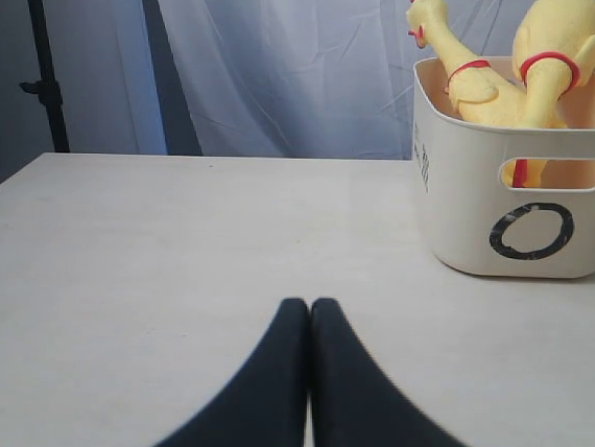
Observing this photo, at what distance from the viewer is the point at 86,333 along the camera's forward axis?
409mm

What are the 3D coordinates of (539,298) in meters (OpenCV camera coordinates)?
(0.201, 0.062, 0.433)

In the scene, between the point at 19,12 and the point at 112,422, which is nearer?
the point at 112,422

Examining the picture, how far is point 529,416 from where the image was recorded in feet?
1.095

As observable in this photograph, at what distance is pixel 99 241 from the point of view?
1.723ft

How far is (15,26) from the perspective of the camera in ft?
2.669

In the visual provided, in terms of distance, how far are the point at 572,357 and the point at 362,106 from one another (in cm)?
54.4

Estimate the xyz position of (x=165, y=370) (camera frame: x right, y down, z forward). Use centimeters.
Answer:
(-9.4, 10.4, 37.5)

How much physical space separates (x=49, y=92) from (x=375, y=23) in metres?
0.501

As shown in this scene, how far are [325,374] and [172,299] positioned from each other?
0.376 meters

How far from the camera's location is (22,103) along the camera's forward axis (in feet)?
2.811

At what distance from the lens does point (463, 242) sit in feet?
1.459

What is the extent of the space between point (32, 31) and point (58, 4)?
0.270 meters

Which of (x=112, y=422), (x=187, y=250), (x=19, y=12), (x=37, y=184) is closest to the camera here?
(x=112, y=422)

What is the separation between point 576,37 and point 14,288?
0.565 metres

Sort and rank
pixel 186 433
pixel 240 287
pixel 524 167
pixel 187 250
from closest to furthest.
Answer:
1. pixel 186 433
2. pixel 524 167
3. pixel 240 287
4. pixel 187 250

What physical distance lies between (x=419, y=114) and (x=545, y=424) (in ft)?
1.013

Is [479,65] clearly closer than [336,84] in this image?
Yes

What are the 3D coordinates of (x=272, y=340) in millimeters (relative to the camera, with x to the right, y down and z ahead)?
(-4, 21, 95)

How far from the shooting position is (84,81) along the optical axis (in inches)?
41.86

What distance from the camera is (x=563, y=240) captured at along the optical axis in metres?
0.424

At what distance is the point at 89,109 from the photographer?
3.596ft

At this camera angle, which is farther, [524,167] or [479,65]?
[479,65]
